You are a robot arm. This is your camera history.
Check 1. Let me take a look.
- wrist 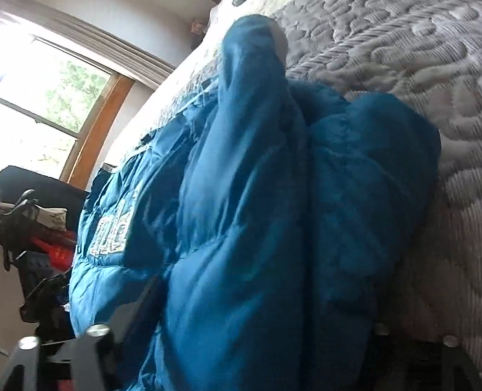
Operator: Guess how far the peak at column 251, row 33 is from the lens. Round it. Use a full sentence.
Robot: Measured from the camera, the peak at column 251, row 33 is 10 centimeters away.
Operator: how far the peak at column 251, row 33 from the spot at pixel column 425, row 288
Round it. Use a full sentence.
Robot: In the real scene, the peak at column 251, row 33 and the spot at pixel column 425, row 288 are separated by 13 centimeters, point to point.
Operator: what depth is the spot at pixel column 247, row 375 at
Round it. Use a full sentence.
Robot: Looking through the camera, the spot at pixel column 247, row 375 is about 6 centimeters away.
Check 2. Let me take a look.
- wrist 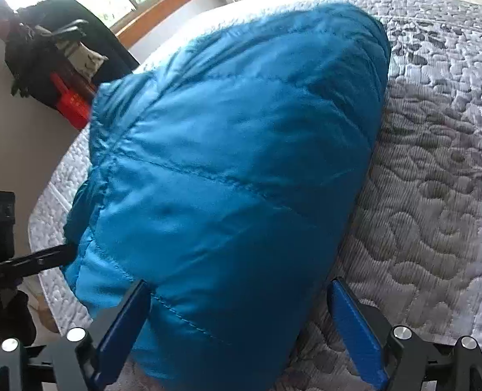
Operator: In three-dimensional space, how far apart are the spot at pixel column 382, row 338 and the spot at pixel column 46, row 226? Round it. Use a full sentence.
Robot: Between the spot at pixel column 382, row 338 and the spot at pixel column 46, row 226, the distance is 66 centimeters.
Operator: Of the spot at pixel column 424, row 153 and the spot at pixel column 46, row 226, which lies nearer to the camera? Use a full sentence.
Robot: Of the spot at pixel column 424, row 153 and the spot at pixel column 46, row 226, the shallower in depth is the spot at pixel column 424, row 153.
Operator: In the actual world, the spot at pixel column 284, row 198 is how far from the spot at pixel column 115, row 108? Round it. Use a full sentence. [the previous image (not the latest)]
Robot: The segment joining the spot at pixel column 284, row 198 and the spot at pixel column 115, row 108 has a length of 224 centimeters.
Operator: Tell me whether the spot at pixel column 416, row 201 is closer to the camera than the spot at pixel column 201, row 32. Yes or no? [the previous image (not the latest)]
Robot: yes
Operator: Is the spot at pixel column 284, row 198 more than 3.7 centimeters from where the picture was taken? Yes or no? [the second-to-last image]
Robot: yes
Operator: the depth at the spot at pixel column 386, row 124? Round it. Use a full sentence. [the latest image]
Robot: From where the picture was taken, the spot at pixel column 386, row 124 is about 20 centimeters away.
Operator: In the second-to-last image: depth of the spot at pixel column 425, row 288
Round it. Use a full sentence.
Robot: The depth of the spot at pixel column 425, row 288 is 7 centimeters.
